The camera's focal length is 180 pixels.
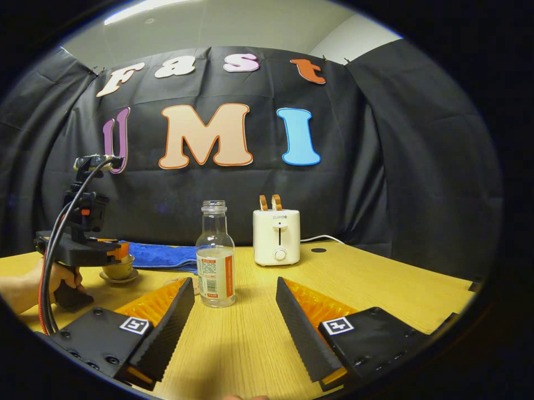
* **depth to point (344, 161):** 30 inches
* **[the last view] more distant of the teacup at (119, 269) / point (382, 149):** point (382, 149)
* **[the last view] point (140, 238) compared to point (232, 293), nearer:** point (232, 293)
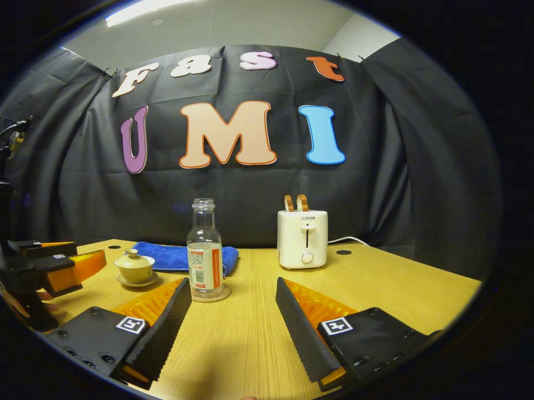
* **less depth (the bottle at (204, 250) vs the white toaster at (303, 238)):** the bottle
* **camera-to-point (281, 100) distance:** 26 inches
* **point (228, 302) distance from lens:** 11 inches
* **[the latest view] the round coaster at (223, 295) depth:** 12 inches
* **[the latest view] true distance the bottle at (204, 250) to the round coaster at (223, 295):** 5 inches
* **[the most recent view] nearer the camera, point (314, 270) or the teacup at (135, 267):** the teacup at (135, 267)
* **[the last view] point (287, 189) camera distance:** 27 inches
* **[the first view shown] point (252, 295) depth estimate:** 12 inches
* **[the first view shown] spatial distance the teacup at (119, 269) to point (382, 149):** 45 inches
